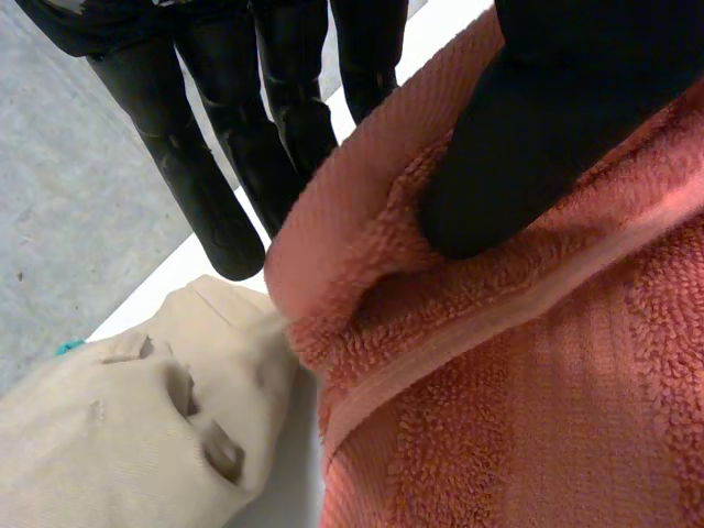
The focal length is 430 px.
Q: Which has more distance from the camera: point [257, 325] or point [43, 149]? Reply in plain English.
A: It would be point [43, 149].
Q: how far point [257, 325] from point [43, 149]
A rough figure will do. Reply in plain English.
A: That's roughly 416 millimeters.
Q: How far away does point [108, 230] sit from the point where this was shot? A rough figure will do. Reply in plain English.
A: Close to 525 millimeters.
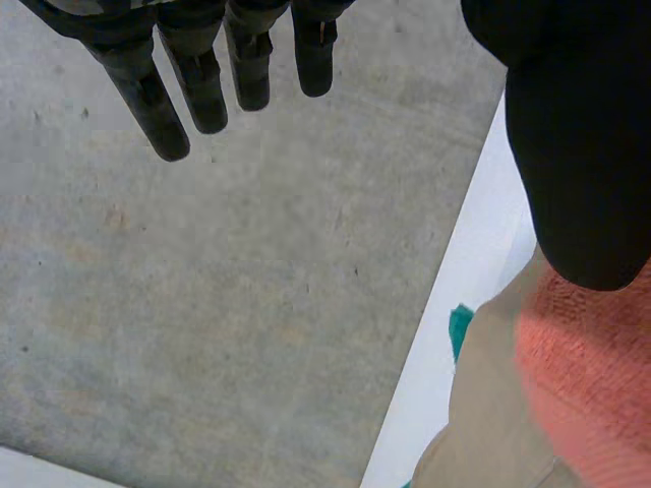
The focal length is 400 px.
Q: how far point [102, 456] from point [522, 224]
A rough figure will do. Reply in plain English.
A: That's roughly 572 millimeters.
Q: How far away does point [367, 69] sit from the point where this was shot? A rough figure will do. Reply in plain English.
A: Close to 503 millimeters.
